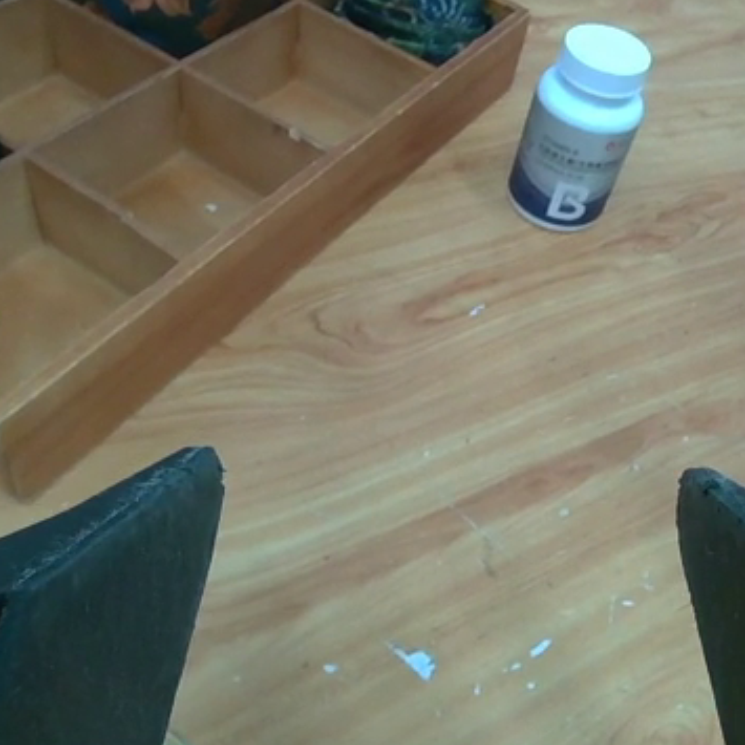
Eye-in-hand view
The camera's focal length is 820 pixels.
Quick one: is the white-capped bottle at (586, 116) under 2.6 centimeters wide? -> No
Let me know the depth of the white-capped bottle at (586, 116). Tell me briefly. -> Somewhere near 35.8 centimeters.
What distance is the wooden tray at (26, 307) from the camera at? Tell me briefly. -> About 31.7 centimeters.
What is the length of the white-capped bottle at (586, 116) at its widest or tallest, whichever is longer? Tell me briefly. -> Around 9.5 centimeters long.
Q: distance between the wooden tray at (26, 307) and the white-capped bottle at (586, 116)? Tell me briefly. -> Estimated: 24.5 centimeters.
